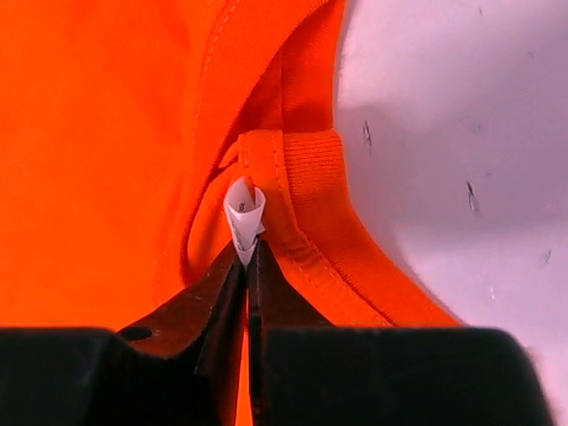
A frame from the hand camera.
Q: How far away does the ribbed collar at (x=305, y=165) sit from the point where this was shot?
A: 13.4 centimeters
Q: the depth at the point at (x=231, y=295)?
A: 10.0 centimeters
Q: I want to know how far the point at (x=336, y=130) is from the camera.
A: 14.6 centimeters
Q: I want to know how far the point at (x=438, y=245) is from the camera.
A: 15.3 centimeters
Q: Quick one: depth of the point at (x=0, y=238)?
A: 20.0 centimeters
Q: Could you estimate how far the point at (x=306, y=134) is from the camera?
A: 13.2 centimeters
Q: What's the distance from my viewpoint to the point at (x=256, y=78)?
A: 13.0 centimeters
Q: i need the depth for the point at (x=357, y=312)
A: 15.0 centimeters
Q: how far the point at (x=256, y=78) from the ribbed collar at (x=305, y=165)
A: 2.9 centimeters
